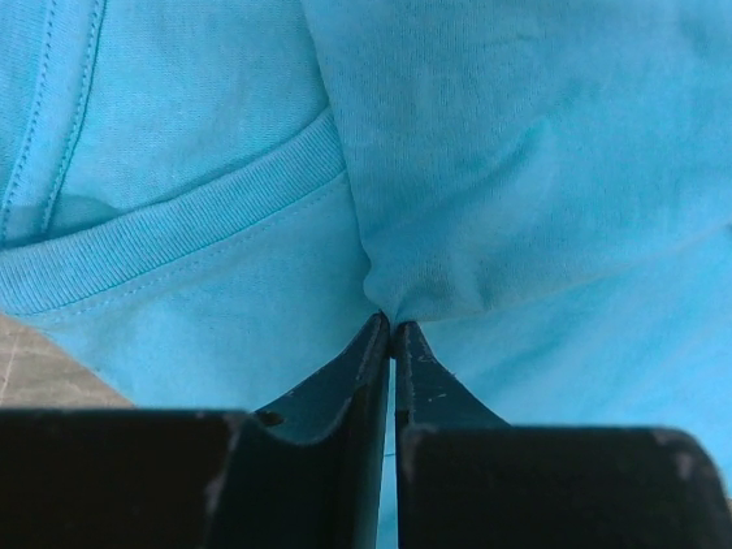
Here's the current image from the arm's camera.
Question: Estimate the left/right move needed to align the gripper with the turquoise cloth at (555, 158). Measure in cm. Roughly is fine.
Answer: Approximately 5 cm right.

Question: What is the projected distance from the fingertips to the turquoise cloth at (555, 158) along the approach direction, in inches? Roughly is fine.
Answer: Approximately 2 in.

